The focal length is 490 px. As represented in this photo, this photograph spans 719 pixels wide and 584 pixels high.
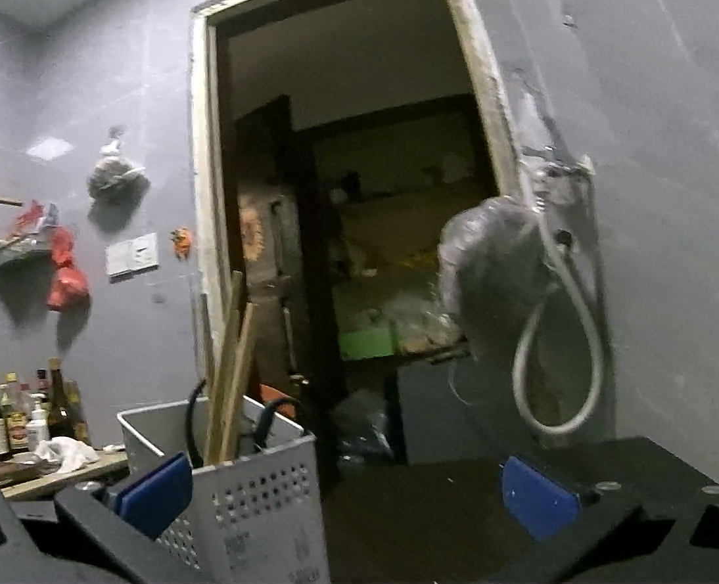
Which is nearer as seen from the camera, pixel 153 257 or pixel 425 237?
pixel 153 257

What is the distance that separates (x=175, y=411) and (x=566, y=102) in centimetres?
87.5

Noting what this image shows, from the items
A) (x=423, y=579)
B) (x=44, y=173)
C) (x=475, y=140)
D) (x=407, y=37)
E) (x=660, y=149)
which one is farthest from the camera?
(x=475, y=140)

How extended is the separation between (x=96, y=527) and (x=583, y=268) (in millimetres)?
984

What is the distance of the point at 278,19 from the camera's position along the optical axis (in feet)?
4.37

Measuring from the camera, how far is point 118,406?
1.17 m

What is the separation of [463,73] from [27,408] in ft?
7.39

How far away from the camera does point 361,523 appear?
1.662 feet

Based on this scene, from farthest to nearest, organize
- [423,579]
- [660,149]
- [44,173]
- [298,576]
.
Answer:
1. [44,173]
2. [660,149]
3. [423,579]
4. [298,576]

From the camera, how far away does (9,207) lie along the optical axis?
51.42 inches

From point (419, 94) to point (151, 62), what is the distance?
1.43 metres

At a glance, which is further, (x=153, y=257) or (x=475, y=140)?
(x=475, y=140)

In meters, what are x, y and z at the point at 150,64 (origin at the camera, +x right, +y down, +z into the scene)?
(-0.621, -0.704, 1.265)

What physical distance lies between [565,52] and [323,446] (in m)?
1.60

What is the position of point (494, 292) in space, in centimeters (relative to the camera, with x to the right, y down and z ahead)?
(23.5, -0.1, 82.9)

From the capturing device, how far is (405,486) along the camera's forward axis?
629 mm

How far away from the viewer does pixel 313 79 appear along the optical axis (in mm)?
2090

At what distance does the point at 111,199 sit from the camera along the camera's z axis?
1.23 m

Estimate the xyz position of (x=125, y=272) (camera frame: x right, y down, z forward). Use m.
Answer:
(-0.624, -0.062, 1.197)

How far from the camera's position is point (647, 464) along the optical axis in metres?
0.52

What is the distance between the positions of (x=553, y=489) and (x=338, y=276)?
7.521ft

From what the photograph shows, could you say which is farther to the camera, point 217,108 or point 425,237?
point 425,237

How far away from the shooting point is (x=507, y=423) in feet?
3.99
